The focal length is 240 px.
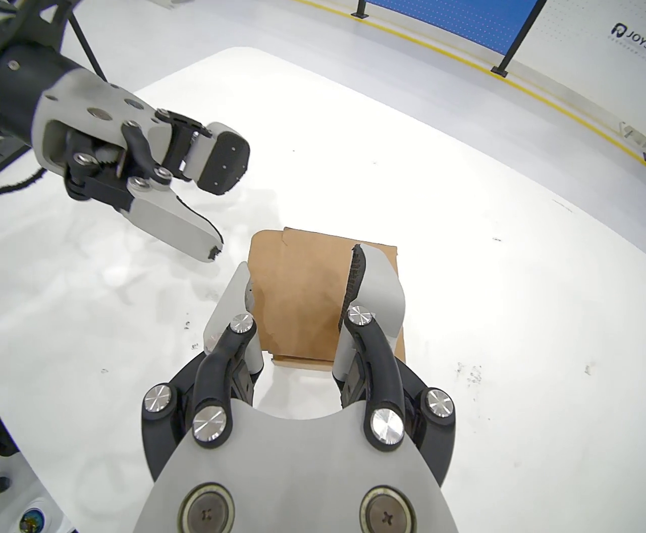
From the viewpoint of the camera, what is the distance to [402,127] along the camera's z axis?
0.359 m

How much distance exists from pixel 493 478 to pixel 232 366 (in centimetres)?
24.8

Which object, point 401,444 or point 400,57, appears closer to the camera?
point 401,444

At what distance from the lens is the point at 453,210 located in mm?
291

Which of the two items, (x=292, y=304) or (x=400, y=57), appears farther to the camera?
(x=400, y=57)

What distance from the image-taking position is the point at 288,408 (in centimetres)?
19.6

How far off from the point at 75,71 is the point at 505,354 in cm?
39.2

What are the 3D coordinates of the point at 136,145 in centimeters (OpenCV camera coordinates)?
(-8.3, -6.2, 12.5)

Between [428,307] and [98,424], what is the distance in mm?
300

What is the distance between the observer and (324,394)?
0.660 ft

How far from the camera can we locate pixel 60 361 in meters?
0.207

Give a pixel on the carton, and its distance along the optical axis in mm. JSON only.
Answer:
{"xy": [297, 303], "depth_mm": 136}

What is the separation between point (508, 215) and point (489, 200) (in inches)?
1.20

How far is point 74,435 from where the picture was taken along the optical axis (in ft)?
0.603

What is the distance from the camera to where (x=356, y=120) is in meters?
0.362

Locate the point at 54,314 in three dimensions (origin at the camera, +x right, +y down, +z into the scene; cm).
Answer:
(-22.6, 4.5, 22.5)

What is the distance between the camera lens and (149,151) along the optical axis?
5.05 inches
